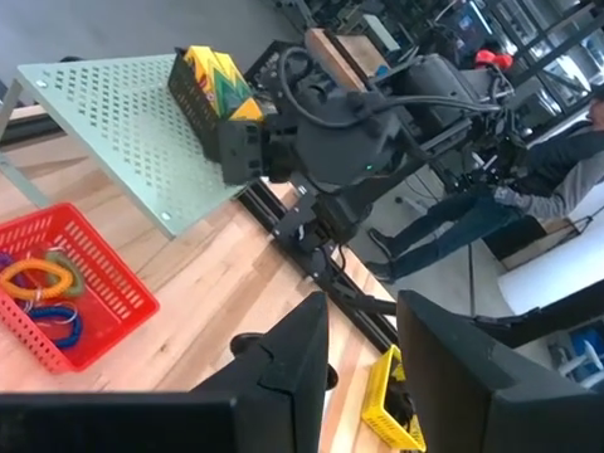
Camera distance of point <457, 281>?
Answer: approximately 3949 millimetres
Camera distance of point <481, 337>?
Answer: approximately 73 millimetres
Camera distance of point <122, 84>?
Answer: approximately 496 millimetres
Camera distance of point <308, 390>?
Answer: approximately 64 millimetres
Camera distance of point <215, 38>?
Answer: approximately 3054 millimetres
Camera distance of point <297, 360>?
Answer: approximately 65 millimetres
